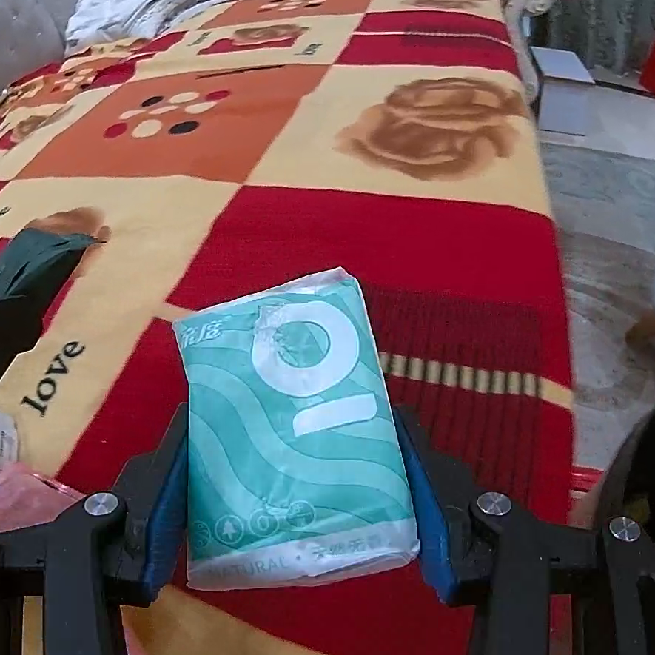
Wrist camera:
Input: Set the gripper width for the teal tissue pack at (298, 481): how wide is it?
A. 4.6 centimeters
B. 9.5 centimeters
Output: A
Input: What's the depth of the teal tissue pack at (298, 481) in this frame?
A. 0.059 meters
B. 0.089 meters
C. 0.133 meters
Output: B
